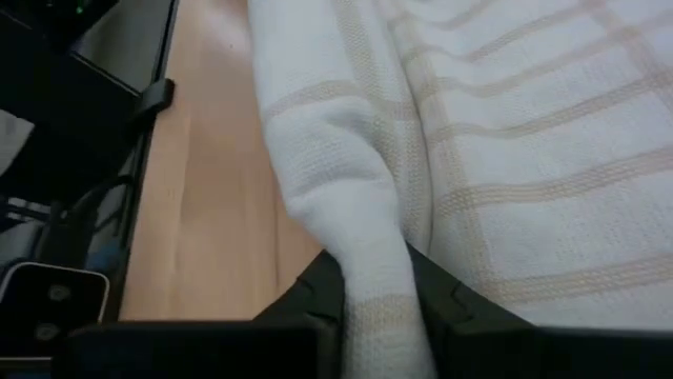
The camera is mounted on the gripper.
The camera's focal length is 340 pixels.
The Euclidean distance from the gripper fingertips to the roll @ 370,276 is 3 cm.
